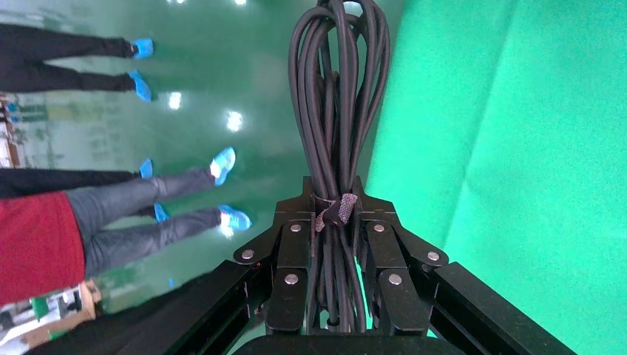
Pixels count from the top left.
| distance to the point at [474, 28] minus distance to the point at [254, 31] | -40.2 inches |
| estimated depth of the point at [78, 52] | 79.5 inches |
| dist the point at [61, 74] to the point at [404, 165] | 96.3 inches |
